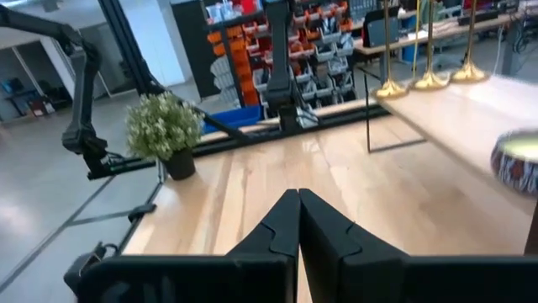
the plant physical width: 16.8 cm
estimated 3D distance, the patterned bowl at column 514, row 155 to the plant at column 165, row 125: 58.9 cm
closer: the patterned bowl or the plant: the patterned bowl
